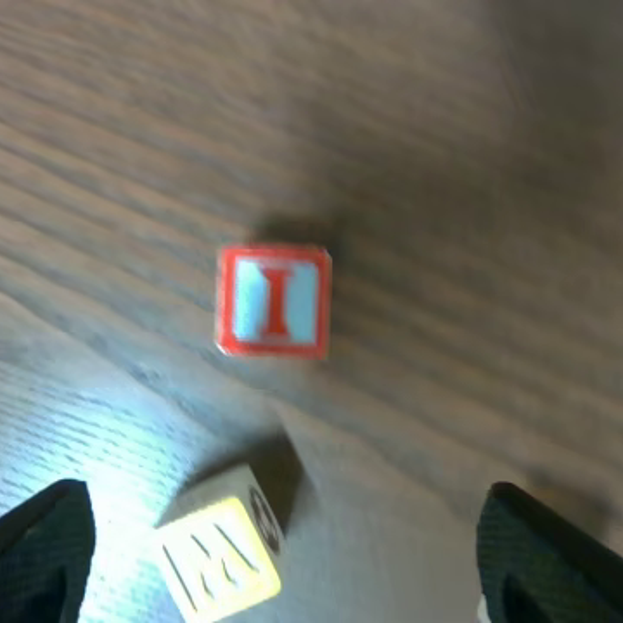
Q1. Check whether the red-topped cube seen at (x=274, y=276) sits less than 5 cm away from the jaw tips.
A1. No

